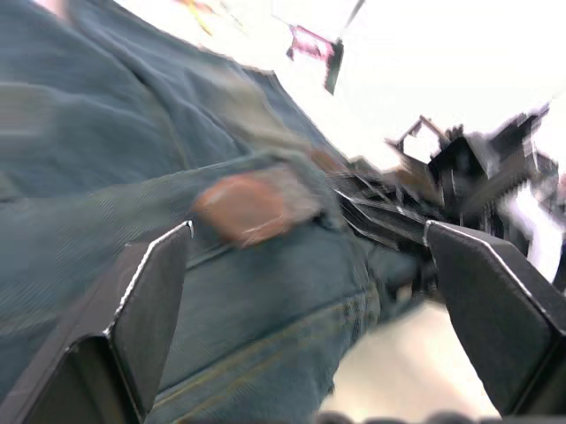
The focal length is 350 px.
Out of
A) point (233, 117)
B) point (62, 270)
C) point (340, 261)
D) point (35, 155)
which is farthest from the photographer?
point (233, 117)

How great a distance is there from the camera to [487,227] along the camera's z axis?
0.175 meters

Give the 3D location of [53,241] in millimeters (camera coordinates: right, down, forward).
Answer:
(-91, 14, 137)

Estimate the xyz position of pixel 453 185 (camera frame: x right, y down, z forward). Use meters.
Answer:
(0.101, -0.013, 0.205)

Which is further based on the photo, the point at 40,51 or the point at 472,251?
the point at 40,51

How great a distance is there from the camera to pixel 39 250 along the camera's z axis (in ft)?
0.428

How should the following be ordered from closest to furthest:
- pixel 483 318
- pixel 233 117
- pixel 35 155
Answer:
pixel 483 318
pixel 35 155
pixel 233 117

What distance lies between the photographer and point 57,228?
0.142m

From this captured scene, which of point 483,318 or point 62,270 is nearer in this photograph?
point 483,318

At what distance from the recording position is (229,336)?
0.494 ft

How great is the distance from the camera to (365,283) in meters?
0.210

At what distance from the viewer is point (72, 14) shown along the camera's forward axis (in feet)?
0.952

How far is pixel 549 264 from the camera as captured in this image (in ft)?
0.556

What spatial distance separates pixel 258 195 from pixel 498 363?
103mm

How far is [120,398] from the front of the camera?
2.46 inches

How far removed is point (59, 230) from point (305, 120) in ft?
1.224

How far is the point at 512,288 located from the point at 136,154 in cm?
19.6

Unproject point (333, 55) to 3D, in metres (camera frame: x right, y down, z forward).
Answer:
(0.169, -0.502, 1.147)

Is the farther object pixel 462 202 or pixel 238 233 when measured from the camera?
pixel 462 202

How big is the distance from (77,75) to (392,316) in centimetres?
27.3

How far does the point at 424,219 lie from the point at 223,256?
0.102m

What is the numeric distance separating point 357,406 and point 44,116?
0.226 metres

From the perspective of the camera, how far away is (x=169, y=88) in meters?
0.275
